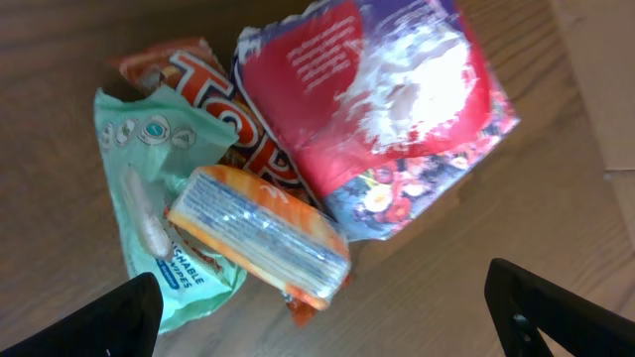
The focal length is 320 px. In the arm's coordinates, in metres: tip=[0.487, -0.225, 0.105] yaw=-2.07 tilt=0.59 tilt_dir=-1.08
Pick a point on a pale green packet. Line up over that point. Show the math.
Pale green packet: pixel (162, 137)
Spot straight below the gripper: (285, 271)
Error right in the picture ≈ -0.048 m
Error up in the picture ≈ 0.054 m
Picture right, in the arm's axes = (cos(yaw), sin(yaw)) = (cos(-2.07), sin(-2.07)) = (-0.479, -0.878)
Picture up, in the arm's axes = (-sin(yaw), cos(yaw)) = (0.878, -0.479)
Move = error right × picture right + error up × picture up = -0.048 × (-0.479, -0.878) + 0.054 × (0.878, -0.479) = (0.070, 0.016) m
Goal = tip + move = (0.487, -0.225) + (0.070, 0.016) = (0.557, -0.209) m
Distance to move = √(0.070² + 0.016²) = 0.072 m
Lined up to begin with (within 0.02 m)? 0.072 ≥ 0.02, so no
